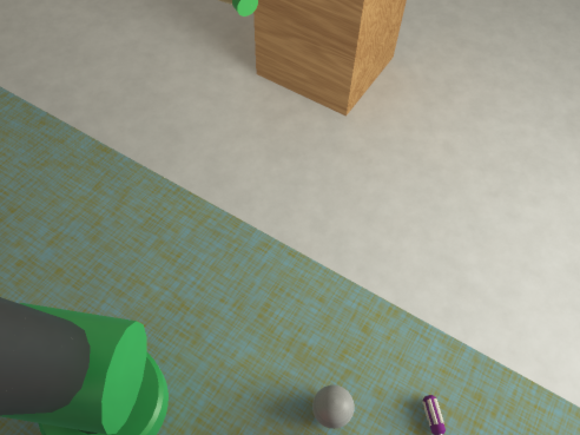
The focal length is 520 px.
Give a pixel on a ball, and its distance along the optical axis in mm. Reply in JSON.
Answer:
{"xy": [333, 407], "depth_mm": 504}

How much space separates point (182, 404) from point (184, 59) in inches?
63.68

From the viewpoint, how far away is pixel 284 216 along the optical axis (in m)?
1.56

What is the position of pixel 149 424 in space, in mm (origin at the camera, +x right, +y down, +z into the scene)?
(-136, 201, 500)

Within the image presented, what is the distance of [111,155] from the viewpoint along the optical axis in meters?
0.73

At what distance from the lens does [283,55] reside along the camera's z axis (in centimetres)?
175.8

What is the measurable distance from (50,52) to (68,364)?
187.2 cm

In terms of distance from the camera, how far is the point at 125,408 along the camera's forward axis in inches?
17.34

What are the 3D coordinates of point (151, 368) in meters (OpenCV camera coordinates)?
(-0.141, 0.154, 0.530)

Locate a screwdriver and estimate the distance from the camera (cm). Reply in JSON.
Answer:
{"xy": [439, 432], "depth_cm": 51.9}

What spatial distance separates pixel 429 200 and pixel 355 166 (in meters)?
0.26

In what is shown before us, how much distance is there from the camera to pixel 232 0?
665 millimetres

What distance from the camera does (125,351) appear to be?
422 mm

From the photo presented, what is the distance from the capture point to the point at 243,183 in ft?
5.35

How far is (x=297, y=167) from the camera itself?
1.67m

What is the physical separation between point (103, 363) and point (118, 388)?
0.121 ft

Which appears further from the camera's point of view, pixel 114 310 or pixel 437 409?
pixel 114 310
